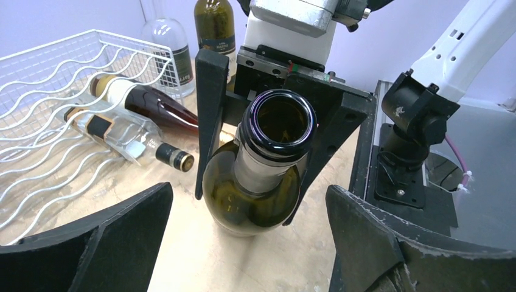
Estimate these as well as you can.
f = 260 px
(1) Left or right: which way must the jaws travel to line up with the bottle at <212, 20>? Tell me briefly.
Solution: Left, I think.
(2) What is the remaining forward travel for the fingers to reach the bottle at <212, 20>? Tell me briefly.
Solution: Around 41.0 centimetres to go.
